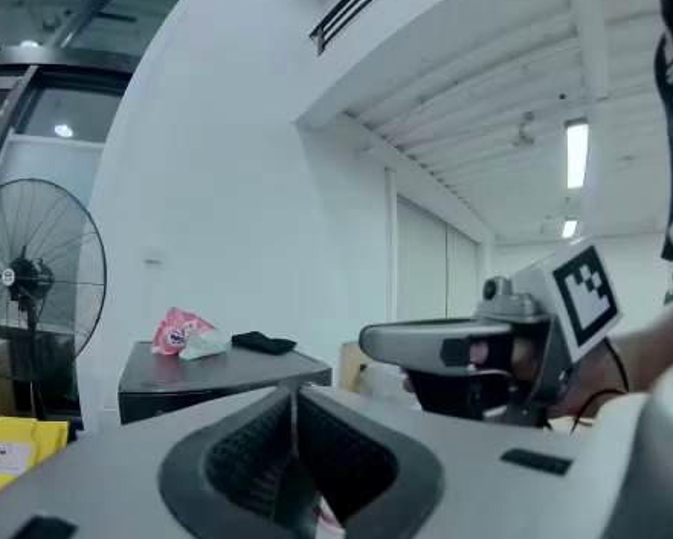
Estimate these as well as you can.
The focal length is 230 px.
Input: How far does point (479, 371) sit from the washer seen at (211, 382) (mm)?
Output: As the crow flies, the washer seen at (211, 382) to point (479, 371) is 575 millimeters.
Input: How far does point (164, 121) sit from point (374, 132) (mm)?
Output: As the crow flies, point (374, 132) to point (164, 121) is 1960 millimeters.
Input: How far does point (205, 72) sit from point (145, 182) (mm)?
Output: As the crow flies, point (145, 182) to point (205, 72) is 986 millimeters.
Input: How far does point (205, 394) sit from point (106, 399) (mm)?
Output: As the crow flies, point (106, 399) to point (205, 394) is 954 millimeters.
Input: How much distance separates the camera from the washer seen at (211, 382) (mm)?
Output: From the lens, the washer seen at (211, 382) is about 482 millimeters away.
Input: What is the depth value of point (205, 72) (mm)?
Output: Point (205, 72) lies at roughly 1165 millimeters from the camera.
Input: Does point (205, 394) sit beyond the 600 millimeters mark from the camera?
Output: no
